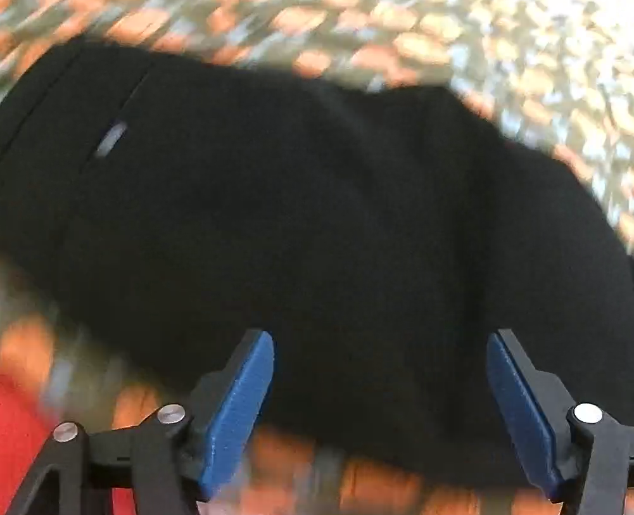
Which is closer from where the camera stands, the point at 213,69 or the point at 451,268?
the point at 451,268

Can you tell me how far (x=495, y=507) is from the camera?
17.2 cm

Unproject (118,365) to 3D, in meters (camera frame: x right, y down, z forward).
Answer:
(-0.103, 0.056, 0.178)

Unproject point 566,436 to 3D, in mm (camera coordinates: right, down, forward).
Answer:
(50, 39, 63)

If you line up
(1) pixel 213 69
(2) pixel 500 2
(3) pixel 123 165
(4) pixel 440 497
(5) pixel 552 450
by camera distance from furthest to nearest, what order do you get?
(2) pixel 500 2 > (1) pixel 213 69 > (3) pixel 123 165 > (4) pixel 440 497 > (5) pixel 552 450

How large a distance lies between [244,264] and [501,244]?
15.1cm

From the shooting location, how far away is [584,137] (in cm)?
30.4

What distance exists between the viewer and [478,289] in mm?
208

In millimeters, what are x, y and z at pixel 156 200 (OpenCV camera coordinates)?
(-91, -30, 205)

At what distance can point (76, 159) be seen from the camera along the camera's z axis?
0.674 feet

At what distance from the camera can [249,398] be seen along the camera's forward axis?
0.094 metres

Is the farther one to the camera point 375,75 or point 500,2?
point 500,2

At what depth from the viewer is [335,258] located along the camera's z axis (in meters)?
0.206

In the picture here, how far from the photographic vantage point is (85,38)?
0.251 m

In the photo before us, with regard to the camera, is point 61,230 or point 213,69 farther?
point 213,69

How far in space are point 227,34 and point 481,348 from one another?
31.9cm

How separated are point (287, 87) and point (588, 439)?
25.2cm

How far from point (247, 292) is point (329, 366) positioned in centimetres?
5.4

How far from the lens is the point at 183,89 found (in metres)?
0.239

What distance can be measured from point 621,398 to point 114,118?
1.249 ft

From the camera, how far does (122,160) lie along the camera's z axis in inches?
8.31

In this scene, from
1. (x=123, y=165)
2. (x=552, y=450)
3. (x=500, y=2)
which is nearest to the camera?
(x=552, y=450)

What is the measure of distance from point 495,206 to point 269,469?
0.667 feet
